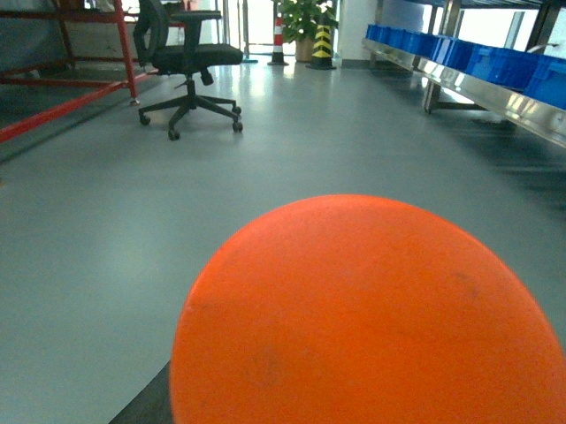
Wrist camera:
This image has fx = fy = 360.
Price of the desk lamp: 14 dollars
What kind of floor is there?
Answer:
A smooth grey indoor floor
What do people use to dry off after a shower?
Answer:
A towel
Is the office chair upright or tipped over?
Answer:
Upright
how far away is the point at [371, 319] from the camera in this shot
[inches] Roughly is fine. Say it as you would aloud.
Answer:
Three inches.
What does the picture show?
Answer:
A large, smooth orange rounded object fills the foreground, with a grey floor, a black office chair, a red frame and a row of blue bins behind it.
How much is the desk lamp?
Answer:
The desk lamp costs 14 dollars.
